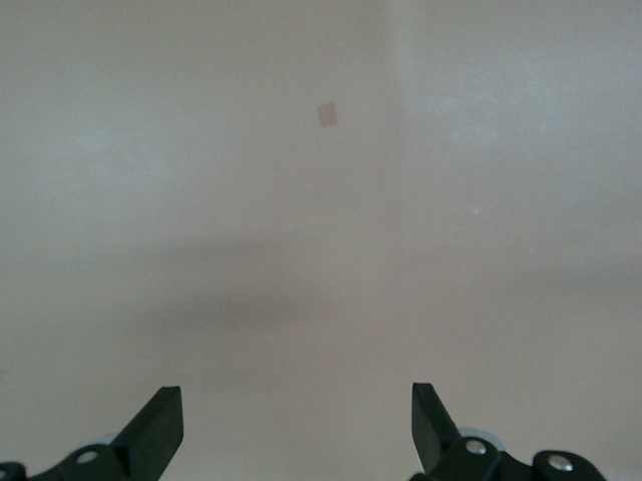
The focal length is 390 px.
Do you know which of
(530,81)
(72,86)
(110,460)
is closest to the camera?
(110,460)

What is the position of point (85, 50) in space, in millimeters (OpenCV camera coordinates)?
(-329, -268, 531)

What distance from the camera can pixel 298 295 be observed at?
0.581m

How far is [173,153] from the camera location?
0.552 metres

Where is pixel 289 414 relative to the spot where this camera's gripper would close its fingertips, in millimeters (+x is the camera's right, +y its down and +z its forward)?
(-45, 210, 458)

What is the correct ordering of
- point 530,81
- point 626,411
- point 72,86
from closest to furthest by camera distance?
point 530,81 < point 72,86 < point 626,411

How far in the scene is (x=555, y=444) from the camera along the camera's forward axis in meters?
0.600

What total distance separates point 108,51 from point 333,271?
0.436 meters

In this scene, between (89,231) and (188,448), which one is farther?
(188,448)

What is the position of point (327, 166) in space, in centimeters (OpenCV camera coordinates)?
(0.5, -10.8, 54.1)

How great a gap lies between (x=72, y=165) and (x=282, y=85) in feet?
1.084

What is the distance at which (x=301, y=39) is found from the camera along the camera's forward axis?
0.509 meters

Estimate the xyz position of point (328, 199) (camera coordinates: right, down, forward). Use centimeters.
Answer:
(0.6, -6.3, 55.0)

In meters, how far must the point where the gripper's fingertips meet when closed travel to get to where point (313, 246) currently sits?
0.405

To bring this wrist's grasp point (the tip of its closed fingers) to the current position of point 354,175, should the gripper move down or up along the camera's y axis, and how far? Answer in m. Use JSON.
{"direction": "up", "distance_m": 0.158}

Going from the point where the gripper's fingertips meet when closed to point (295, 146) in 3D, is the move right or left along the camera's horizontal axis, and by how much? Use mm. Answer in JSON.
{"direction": "left", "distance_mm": 29}

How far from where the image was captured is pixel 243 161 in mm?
547

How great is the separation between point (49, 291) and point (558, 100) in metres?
0.790

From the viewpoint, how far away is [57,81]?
54.3 centimetres

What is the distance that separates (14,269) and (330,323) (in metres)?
0.502

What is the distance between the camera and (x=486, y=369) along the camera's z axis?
0.584m

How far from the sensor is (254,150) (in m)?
0.543

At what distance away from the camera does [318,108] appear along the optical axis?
0.526m

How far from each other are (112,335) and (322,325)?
0.337 metres

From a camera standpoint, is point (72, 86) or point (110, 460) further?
point (72, 86)

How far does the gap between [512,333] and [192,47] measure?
60.6cm

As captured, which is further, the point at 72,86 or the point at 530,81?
the point at 72,86
